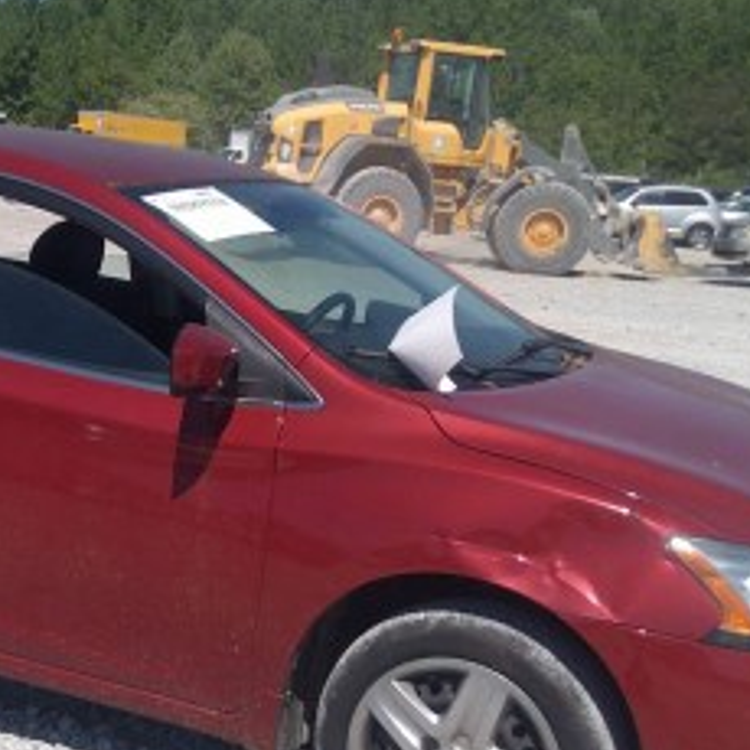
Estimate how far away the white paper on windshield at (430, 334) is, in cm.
389.2
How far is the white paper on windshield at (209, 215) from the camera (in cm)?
421.9
